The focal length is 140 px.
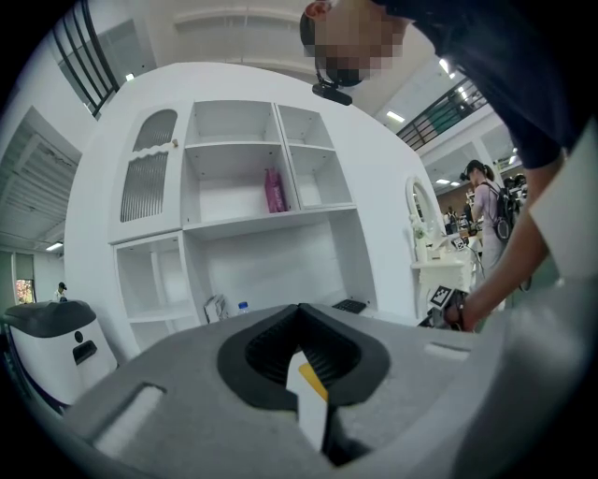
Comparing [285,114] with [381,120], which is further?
[381,120]

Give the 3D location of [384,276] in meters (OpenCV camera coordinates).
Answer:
(0.619, 0.284, 0.920)

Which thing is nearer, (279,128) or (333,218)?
(279,128)

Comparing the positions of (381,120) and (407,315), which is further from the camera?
(381,120)

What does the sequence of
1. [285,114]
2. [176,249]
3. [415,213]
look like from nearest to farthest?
[176,249] → [285,114] → [415,213]

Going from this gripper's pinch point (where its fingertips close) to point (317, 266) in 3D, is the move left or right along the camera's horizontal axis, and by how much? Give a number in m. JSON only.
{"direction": "right", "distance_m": 0.094}

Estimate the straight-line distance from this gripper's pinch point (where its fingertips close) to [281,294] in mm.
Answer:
662

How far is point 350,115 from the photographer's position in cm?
116.1

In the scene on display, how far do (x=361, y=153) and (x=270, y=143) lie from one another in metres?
0.906

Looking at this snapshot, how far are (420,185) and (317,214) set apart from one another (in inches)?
61.38

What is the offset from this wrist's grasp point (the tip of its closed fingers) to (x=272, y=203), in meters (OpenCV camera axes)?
(-0.131, -0.208, 0.510)

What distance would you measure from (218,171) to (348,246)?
771mm

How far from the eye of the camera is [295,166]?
73.5 cm

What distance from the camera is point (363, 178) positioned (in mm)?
1005

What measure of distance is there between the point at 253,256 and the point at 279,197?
0.331 m

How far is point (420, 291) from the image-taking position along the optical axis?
40.01 inches

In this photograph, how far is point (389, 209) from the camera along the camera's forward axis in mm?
1057

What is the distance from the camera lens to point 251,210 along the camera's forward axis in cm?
69.5

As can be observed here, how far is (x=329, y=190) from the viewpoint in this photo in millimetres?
767

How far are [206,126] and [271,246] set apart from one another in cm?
77.8

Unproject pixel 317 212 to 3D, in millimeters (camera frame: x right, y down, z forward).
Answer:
(71, -100, 561)

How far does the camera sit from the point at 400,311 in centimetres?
93.8

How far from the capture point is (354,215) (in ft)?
2.153

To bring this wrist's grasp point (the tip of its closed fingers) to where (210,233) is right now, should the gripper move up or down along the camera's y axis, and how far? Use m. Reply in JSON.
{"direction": "up", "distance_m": 0.069}

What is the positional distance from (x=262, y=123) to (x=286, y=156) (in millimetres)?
402

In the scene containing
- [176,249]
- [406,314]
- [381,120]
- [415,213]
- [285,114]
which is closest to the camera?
[176,249]

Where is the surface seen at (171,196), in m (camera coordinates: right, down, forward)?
(-0.405, -0.129, 0.346)
